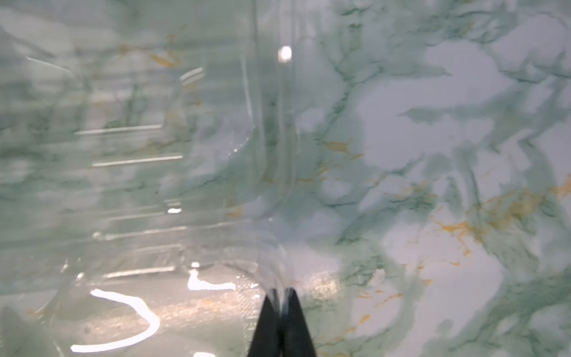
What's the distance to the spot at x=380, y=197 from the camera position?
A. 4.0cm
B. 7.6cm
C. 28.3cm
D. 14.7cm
D. 14.7cm

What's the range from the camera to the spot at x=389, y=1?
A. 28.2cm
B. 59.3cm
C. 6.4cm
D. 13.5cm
D. 13.5cm

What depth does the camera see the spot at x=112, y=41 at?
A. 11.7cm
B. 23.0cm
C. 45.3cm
A. 11.7cm

